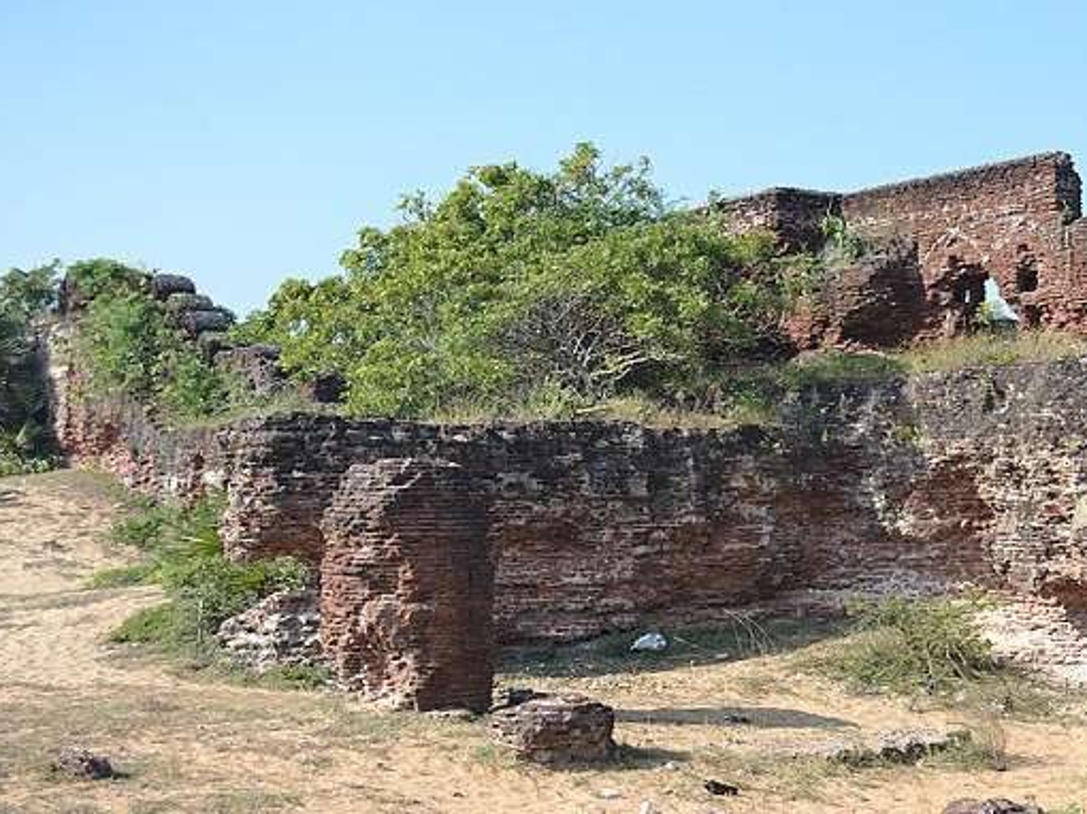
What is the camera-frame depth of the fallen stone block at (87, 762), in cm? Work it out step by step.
Edges: (49, 765), (117, 772)
Actual span parallel to the image plane ≈ 39.1 cm
Span in the image = √((117 - 49)² + (772 - 765)²) = 68 px
Focal length ≈ 1530 px
Depth = focal length × actual span / span in the image = 1530 × 39.1 / 68 = 879.8 cm
